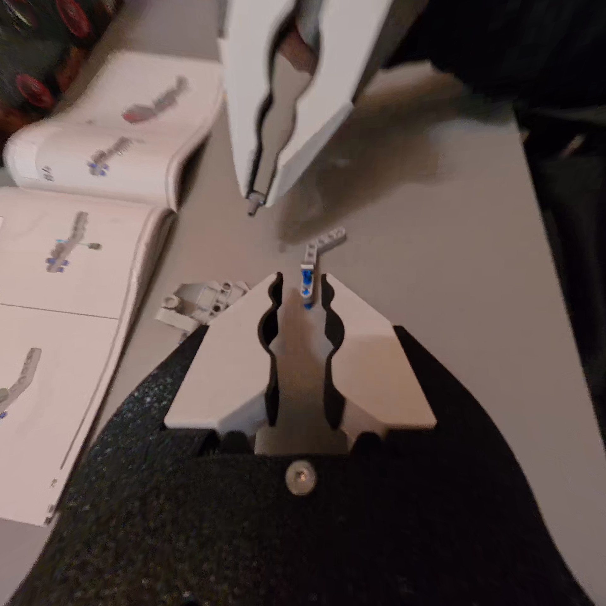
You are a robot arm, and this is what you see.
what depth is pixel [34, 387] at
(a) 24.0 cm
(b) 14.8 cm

b

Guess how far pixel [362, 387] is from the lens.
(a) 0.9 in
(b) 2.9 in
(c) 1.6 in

b

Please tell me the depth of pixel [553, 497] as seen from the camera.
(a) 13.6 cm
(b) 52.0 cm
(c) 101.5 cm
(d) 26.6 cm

a

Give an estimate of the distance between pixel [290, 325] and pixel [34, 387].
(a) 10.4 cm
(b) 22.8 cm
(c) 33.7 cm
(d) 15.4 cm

d

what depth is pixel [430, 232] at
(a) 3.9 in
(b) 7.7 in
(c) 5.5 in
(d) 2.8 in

b

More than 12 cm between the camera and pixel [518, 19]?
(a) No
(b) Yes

b

